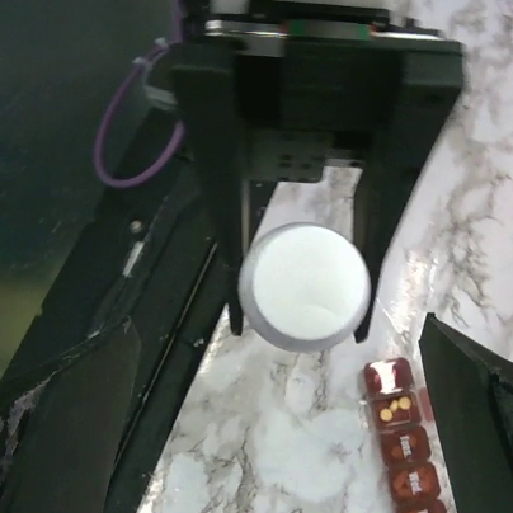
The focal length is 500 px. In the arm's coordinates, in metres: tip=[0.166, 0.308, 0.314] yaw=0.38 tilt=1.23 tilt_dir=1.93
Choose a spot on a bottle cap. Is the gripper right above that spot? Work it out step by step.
Bottle cap: pixel (306, 285)
Where the gripper would land: (277, 351)
Offset right in the picture ~ 0.009 m
Offset up in the picture ~ 0.020 m
Picture right, in the arm's axes = (cos(yaw), sin(yaw)) = (cos(0.38), sin(0.38)) = (0.929, 0.371)
Picture up, in the arm's axes = (-sin(yaw), cos(yaw)) = (-0.371, 0.929)
Move = offset right * picture right + offset up * picture up = 0.009 * (0.929, 0.371) + 0.020 * (-0.371, 0.929) = (0.001, 0.022) m
Goal = tip + move = (0.166, 0.308) + (0.001, 0.022) = (0.167, 0.330) m
Length of the move = sqrt(0.001**2 + 0.022**2) = 0.022 m
Lined up (within 0.02 m)? 0.022 >= 0.02, so no
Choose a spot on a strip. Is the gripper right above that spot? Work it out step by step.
Strip: pixel (409, 473)
Where the gripper would land: (277, 351)
Offset right in the picture ~ 0.104 m
Offset up in the picture ~ -0.047 m
Picture right, in the arm's axes = (cos(yaw), sin(yaw)) = (cos(0.38), sin(0.38)) = (0.929, 0.371)
Picture up, in the arm's axes = (-sin(yaw), cos(yaw)) = (-0.371, 0.929)
Move = offset right * picture right + offset up * picture up = 0.104 * (0.929, 0.371) + (-0.047) * (-0.371, 0.929) = (0.114, -0.005) m
Goal = tip + move = (0.166, 0.308) + (0.114, -0.005) = (0.280, 0.303) m
Length of the move = sqrt(0.114**2 + (-0.005)**2) = 0.114 m
Lined up (within 0.02 m)? 0.114 >= 0.02, so no
